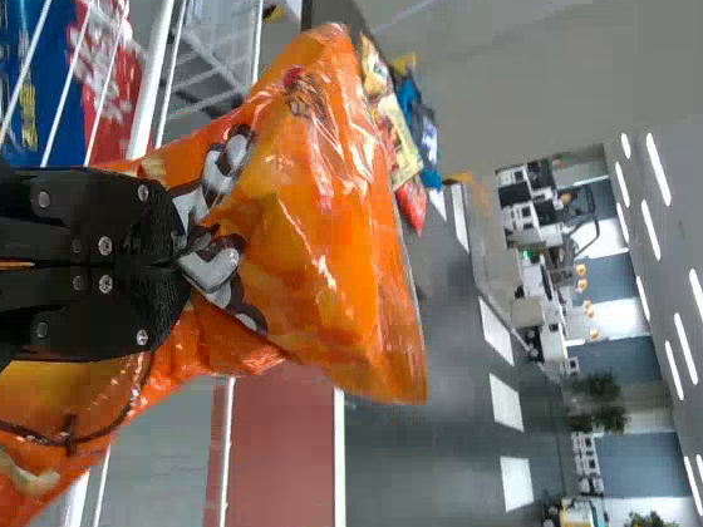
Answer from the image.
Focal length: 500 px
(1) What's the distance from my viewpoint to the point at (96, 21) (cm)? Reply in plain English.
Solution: From the lens, the point at (96, 21) is about 34.3 cm away.
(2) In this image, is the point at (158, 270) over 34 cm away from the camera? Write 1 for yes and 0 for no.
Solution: 0
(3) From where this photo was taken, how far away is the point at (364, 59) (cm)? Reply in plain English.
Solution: From the lens, the point at (364, 59) is about 126.5 cm away.
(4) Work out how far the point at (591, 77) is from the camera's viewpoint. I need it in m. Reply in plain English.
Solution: The point at (591, 77) is at a depth of 1.826 m.
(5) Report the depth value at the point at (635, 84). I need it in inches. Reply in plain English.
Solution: The z-distance from the camera to the point at (635, 84) is 72.6 in.
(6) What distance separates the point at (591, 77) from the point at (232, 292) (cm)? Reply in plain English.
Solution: The vector from the point at (591, 77) to the point at (232, 292) has a length of 204.2 cm.
